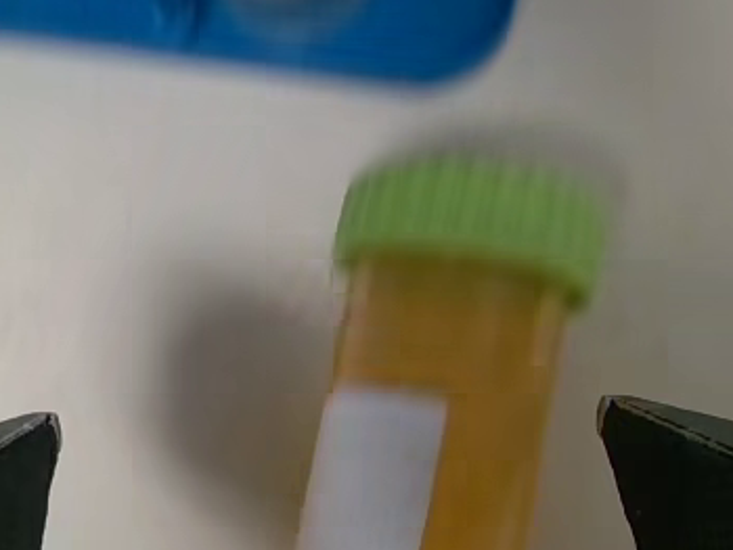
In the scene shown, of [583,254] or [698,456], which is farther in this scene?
[583,254]

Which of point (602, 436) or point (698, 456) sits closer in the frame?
point (698, 456)

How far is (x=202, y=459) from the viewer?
0.13 metres

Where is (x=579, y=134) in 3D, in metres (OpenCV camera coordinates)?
(0.031, -0.020, 0.132)

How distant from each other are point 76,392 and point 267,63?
62 mm

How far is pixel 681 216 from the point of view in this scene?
0.13m

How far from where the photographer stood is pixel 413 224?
10.8 centimetres

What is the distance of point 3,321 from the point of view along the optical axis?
0.13m

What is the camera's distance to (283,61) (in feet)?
0.45

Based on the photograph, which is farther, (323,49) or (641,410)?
(323,49)

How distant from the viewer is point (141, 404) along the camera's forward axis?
12.8 cm

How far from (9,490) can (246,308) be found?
58 mm

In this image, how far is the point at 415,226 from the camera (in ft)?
0.35

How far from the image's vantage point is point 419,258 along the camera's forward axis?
0.11 m

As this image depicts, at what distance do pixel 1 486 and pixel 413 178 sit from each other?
0.202 ft

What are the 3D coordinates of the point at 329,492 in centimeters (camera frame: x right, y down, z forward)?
(-0.5, 2.7, 10.3)

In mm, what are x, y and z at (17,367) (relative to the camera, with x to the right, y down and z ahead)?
(-57, 15, 131)

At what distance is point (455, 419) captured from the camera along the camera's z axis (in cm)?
10.2

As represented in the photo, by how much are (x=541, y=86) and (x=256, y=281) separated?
53 millimetres

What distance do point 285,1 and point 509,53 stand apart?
3.6 centimetres

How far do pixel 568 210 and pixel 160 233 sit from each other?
2.54 inches
